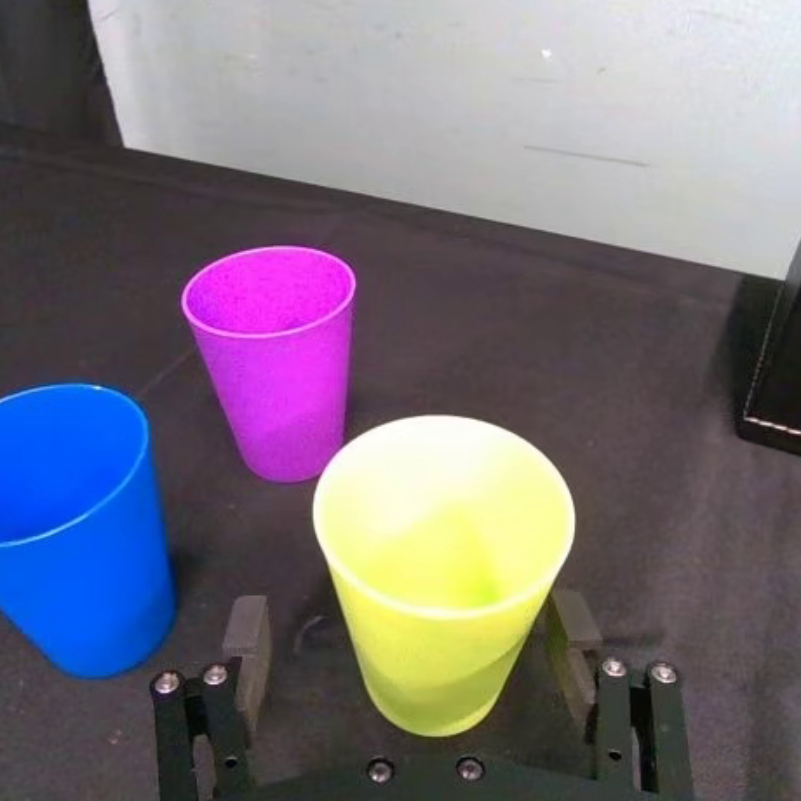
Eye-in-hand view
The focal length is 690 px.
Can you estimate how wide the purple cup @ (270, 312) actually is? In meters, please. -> 0.053 m
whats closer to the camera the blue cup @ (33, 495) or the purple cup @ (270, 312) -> the blue cup
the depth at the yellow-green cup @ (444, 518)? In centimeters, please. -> 20.9 cm
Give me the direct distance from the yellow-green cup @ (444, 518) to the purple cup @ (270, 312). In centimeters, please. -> 12.6 cm
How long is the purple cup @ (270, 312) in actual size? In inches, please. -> 3.6 in
